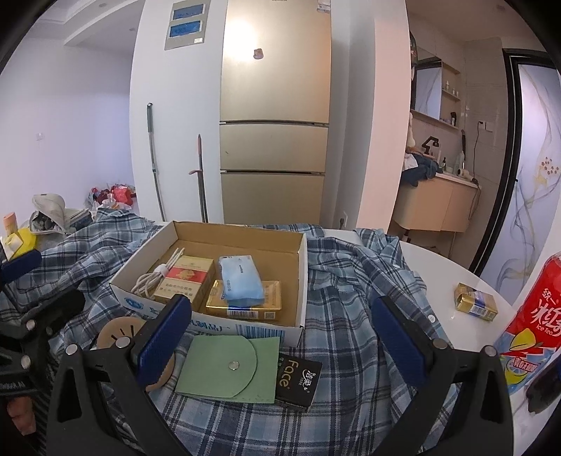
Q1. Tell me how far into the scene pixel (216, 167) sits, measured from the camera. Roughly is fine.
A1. It's about 1.49 metres away.

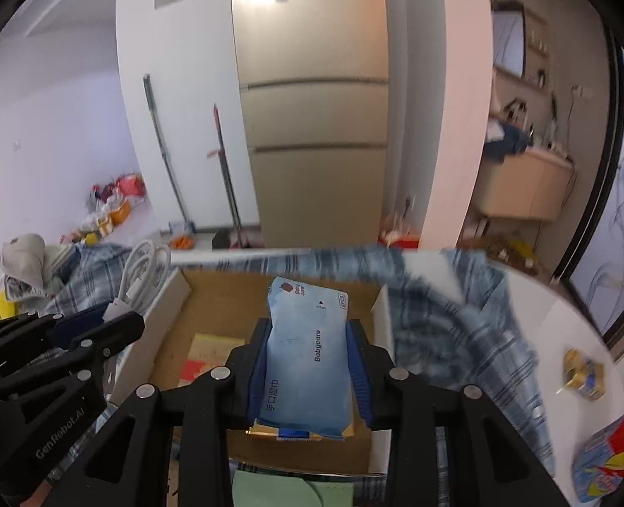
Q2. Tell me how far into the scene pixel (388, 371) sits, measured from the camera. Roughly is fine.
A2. It's about 0.08 metres away.

